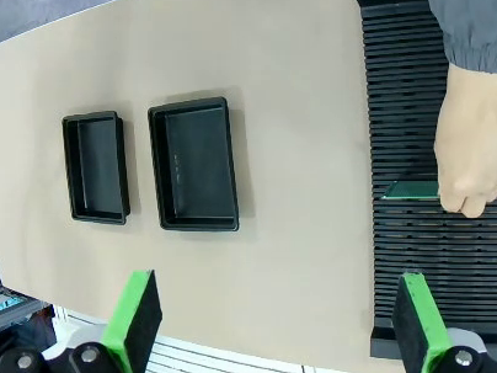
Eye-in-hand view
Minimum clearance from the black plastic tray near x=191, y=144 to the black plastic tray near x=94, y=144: 2.6 inches
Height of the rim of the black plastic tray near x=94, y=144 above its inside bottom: 1.1 inches
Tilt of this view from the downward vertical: 29°
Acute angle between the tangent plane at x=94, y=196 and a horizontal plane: 1°
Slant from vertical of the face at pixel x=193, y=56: 90°
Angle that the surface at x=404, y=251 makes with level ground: 1°
